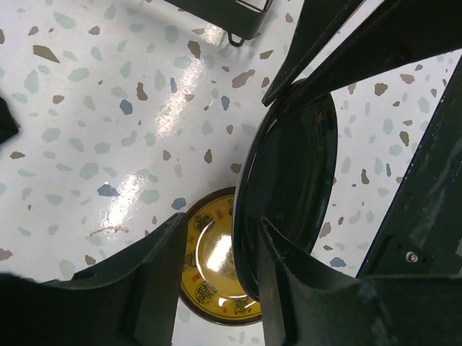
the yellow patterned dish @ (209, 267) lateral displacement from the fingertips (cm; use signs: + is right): -2
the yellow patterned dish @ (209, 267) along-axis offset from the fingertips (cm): 5
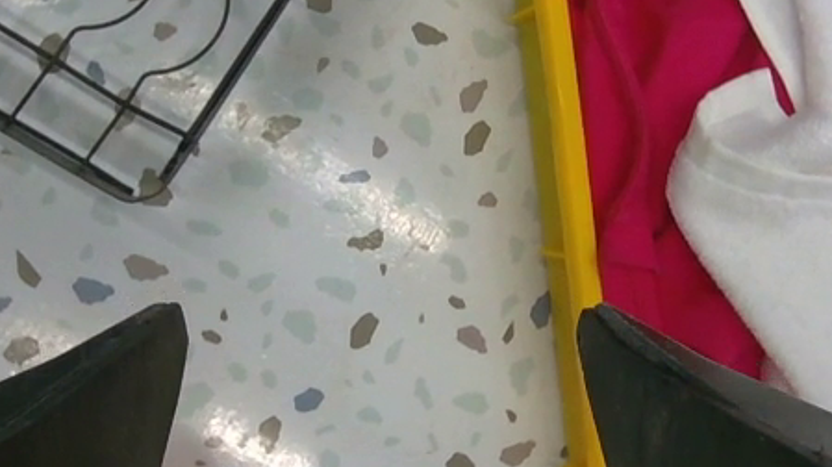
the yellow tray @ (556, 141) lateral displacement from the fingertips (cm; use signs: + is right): +8
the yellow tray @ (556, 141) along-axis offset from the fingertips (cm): 17
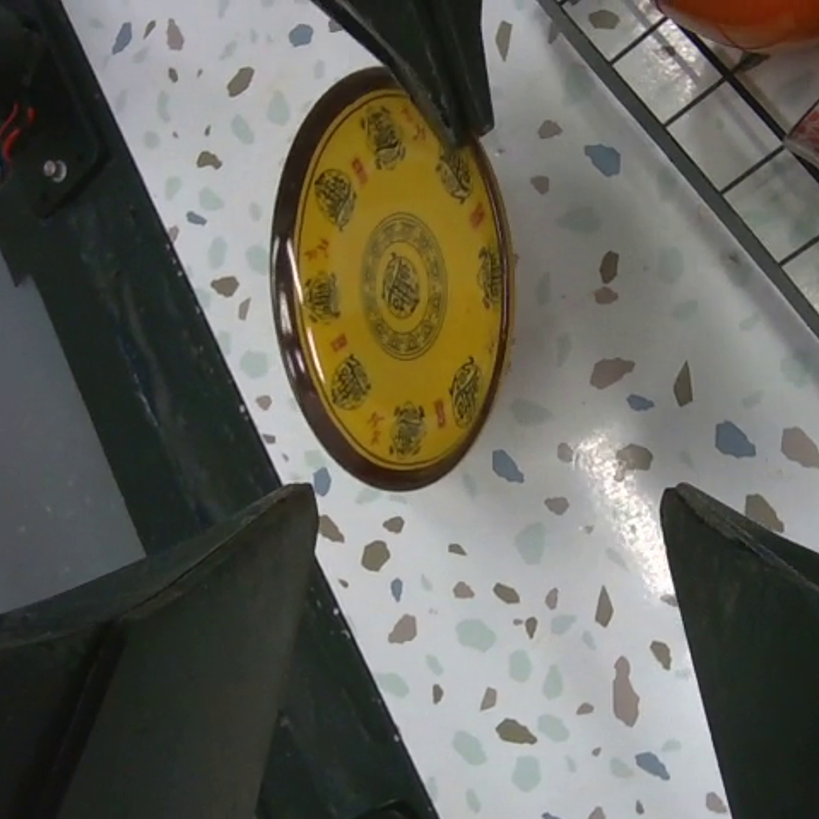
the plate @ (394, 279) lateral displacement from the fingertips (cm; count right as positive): -4
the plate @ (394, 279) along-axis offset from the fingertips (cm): 13
